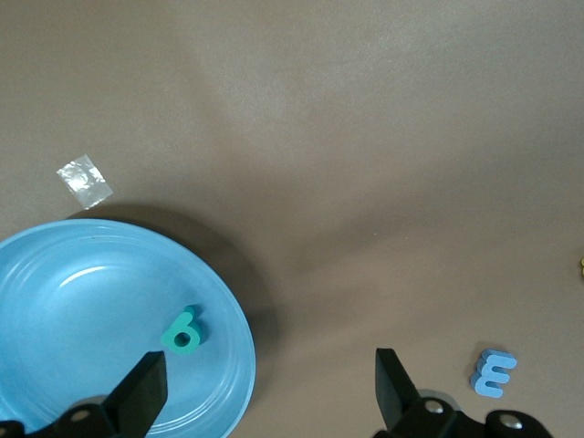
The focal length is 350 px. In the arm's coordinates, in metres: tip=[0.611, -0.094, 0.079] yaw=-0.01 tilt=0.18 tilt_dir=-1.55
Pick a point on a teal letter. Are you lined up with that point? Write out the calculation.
Teal letter: pixel (182, 333)
Spot straight below the gripper: (279, 278)
Error right in the image ≈ -0.071 m
Error up in the image ≈ -0.039 m
Image right, in the arm's axes = (cos(yaw), sin(yaw)) = (cos(-0.01), sin(-0.01)) = (1.000, -0.010)
Image up, in the arm's axes = (-sin(yaw), cos(yaw)) = (0.010, 1.000)
Move = error right × image right + error up × image up = -0.071 × (1.000, -0.010) + (-0.039) × (0.010, 1.000) = (-0.071, -0.038) m
Goal = tip + move = (0.611, -0.094) + (-0.071, -0.038) = (0.540, -0.132) m
Distance to move = √((-0.071)² + (-0.038)²) = 0.081 m
Lined up (within 0.02 m)? 0.081 ≥ 0.02, so no
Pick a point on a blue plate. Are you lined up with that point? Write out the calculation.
Blue plate: pixel (73, 300)
Spot straight below the gripper: (279, 278)
Error right in the image ≈ -0.145 m
Error up in the image ≈ -0.011 m
Image right, in the arm's axes = (cos(yaw), sin(yaw)) = (cos(-0.01), sin(-0.01)) = (1.000, -0.010)
Image up, in the arm's axes = (-sin(yaw), cos(yaw)) = (0.010, 1.000)
Move = error right × image right + error up × image up = -0.145 × (1.000, -0.010) + (-0.011) × (0.010, 1.000) = (-0.145, -0.010) m
Goal = tip + move = (0.611, -0.094) + (-0.145, -0.010) = (0.466, -0.104) m
Distance to move = √((-0.145)² + (-0.010)²) = 0.145 m
Lined up (within 0.02 m)? 0.145 ≥ 0.02, so no
